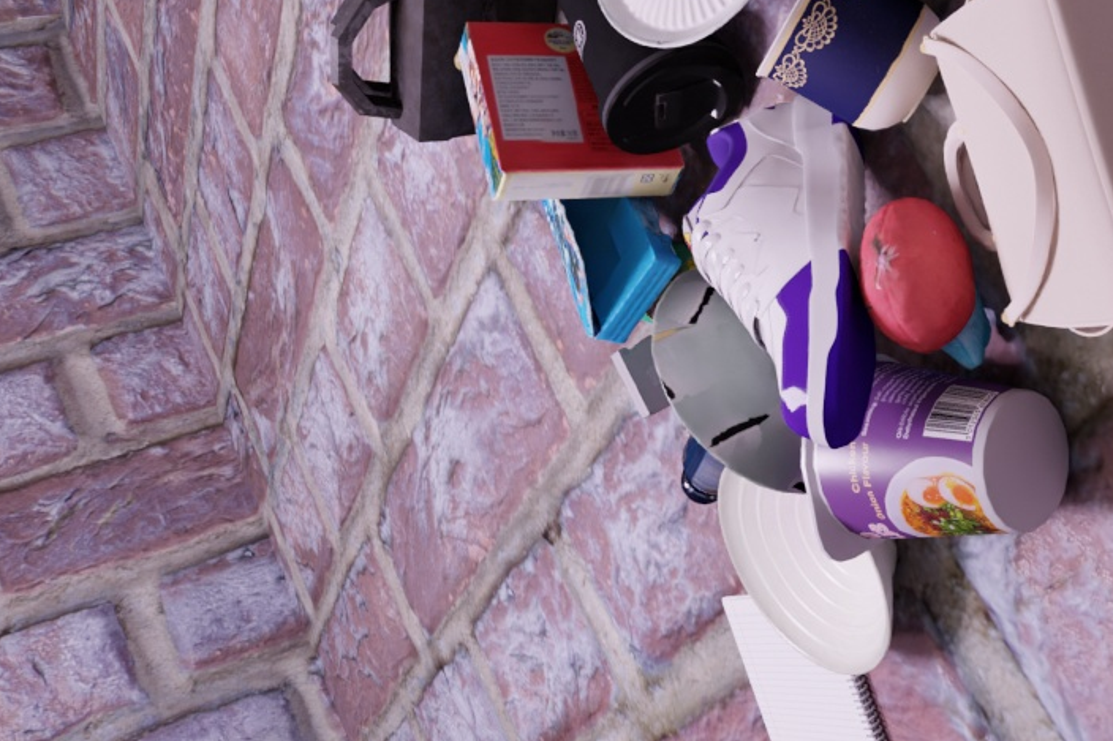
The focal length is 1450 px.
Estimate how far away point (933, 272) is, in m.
0.81
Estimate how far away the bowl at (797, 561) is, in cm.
104.3
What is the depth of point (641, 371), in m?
1.19
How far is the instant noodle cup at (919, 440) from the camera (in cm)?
87.2
